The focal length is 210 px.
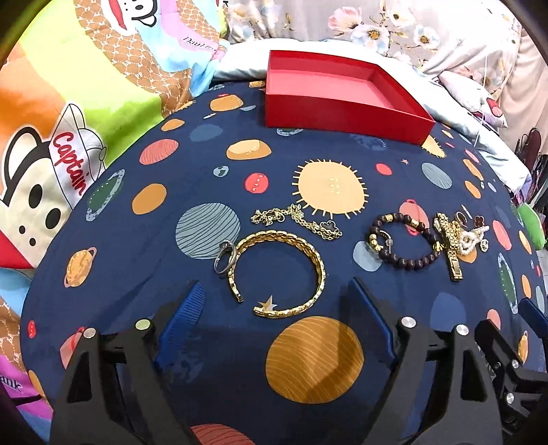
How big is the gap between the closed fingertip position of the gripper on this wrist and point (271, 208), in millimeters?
54

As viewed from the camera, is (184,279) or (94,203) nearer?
(184,279)

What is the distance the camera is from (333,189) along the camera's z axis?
176mm

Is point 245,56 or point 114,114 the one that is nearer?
point 114,114

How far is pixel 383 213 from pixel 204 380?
177mm

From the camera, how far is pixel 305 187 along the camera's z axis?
0.175 meters

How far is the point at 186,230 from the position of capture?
0.469ft

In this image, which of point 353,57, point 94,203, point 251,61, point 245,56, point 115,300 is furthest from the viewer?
point 353,57

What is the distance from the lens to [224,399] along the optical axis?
78mm

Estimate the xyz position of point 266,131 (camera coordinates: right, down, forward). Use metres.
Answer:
(-0.010, -0.109, 0.237)

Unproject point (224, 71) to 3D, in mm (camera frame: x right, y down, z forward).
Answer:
(-113, -342, 379)

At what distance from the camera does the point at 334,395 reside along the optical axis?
81 millimetres

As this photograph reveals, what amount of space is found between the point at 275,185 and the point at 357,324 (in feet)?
0.405

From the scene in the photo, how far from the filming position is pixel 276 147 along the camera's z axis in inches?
8.40

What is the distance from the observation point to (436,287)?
119 millimetres

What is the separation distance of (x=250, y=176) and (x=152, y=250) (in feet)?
0.336

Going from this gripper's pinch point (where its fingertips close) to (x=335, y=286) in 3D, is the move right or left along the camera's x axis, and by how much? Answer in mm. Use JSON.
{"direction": "right", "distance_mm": 38}

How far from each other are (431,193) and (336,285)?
0.539 ft

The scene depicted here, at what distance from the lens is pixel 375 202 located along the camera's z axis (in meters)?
0.170

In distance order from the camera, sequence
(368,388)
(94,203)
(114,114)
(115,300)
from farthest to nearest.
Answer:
(114,114)
(94,203)
(115,300)
(368,388)

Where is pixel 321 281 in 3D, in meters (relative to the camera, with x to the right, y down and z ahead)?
(0.028, 0.035, 0.118)

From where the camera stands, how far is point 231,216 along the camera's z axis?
153mm

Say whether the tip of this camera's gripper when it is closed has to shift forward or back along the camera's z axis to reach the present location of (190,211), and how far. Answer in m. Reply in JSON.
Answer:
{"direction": "forward", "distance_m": 0.023}

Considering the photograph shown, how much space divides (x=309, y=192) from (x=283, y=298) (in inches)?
3.57

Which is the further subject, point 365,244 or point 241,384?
point 365,244

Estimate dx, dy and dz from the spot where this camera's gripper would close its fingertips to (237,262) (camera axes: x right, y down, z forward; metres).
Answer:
(-0.023, -0.009, 0.001)

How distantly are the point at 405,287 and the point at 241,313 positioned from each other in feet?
0.363
